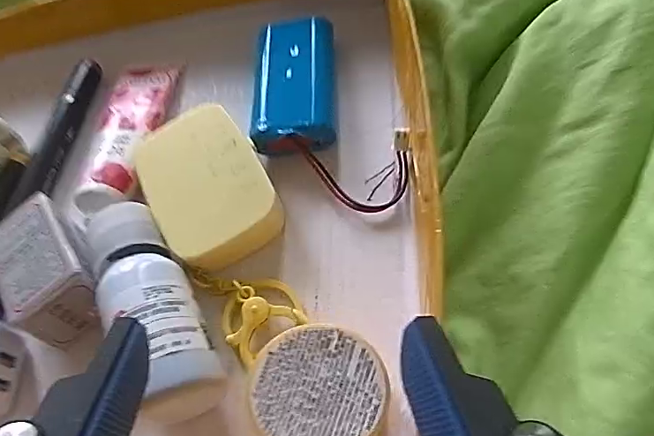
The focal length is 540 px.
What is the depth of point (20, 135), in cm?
27.6
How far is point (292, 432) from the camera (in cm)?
13.6
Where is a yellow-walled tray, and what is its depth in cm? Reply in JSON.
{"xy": [419, 92], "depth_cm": 17.3}
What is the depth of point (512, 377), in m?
0.164
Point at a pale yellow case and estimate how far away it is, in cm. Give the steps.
Location: (212, 197)
Edges: (154, 217), (262, 161)
Size in pixels = sqrt((262 - 154)**2 + (217 - 161)**2) = 122 px
True size ~ 4.6 cm
Distance from the camera = focal length * true size / size in pixels = 540 * 4.6 / 122 = 20.4 cm
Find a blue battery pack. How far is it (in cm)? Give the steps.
Location: (292, 87)
Edges: (253, 86), (335, 86)
Size in pixels = 335 - 253 = 82 px
True size ~ 3.4 cm
Distance from the camera = focal length * true size / size in pixels = 540 * 3.4 / 82 = 22.4 cm
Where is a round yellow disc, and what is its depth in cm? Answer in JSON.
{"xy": [317, 404], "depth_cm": 13.8}
